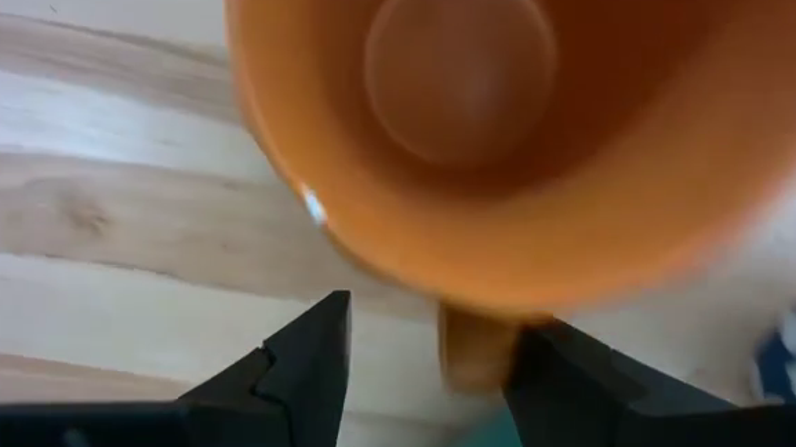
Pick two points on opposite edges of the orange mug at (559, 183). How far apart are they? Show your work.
Real span ≈ 7.2 cm
Edges: (289, 183), (780, 183)
Span in pixels = 780 - 289 = 491 px
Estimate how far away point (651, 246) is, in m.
0.072
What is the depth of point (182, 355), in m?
0.183
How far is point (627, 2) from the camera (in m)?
0.102
